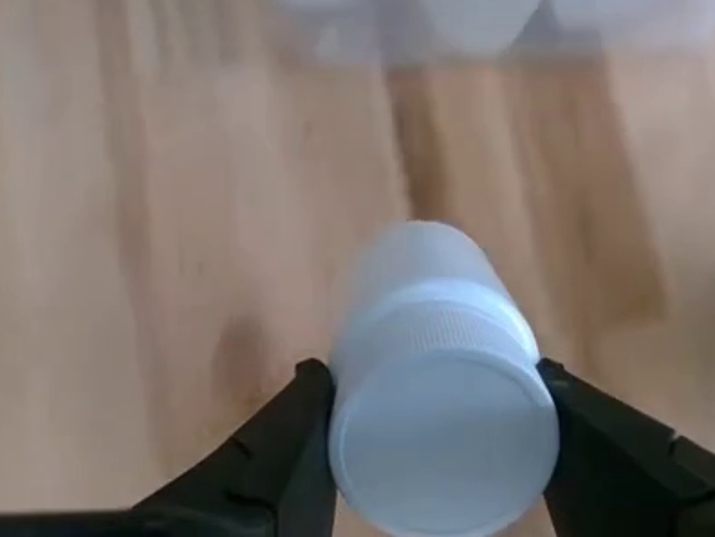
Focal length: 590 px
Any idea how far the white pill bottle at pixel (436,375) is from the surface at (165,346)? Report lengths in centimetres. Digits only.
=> 13.3
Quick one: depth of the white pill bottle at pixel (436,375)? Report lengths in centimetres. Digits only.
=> 8.5
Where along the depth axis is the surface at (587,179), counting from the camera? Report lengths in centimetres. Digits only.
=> 21.5
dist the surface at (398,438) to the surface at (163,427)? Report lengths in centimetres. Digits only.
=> 12.6
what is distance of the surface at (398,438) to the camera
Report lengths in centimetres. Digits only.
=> 8.7
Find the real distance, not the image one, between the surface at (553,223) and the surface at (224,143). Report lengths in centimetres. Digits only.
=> 12.1
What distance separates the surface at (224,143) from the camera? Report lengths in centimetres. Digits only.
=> 20.9
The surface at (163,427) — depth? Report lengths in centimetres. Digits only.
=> 19.0
